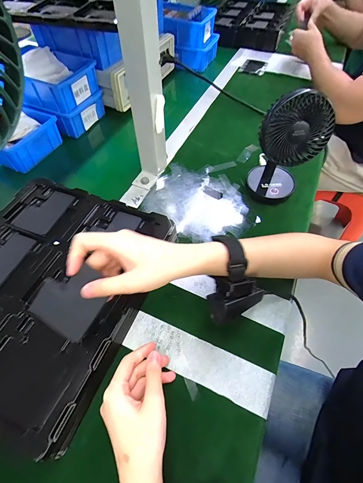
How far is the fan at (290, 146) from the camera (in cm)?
44.0
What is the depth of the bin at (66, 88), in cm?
58.9
